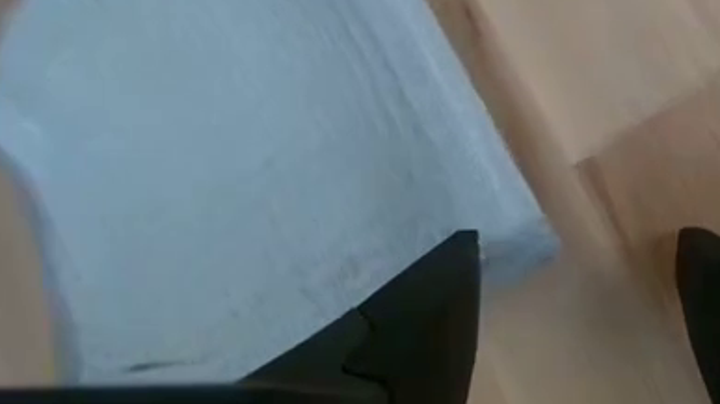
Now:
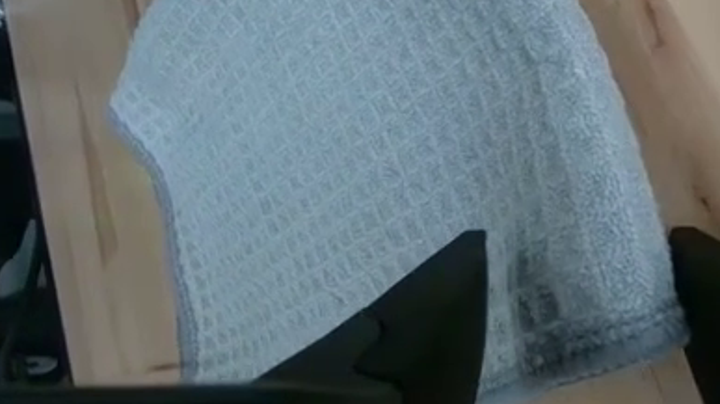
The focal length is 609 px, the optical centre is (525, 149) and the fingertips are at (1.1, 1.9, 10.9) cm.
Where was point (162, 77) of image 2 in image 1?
[30, 83]
